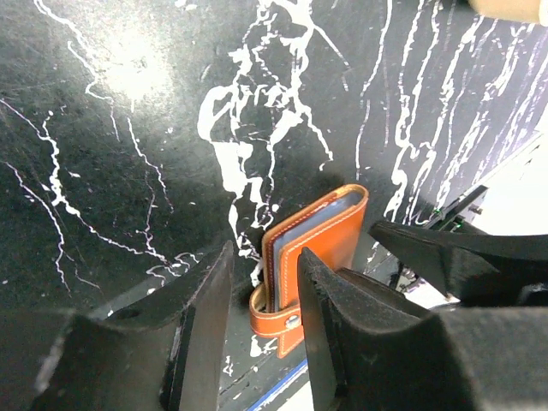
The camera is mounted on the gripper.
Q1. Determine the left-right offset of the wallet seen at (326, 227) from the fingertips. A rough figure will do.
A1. right by 3 cm

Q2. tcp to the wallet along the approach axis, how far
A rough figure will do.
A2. around 3 cm

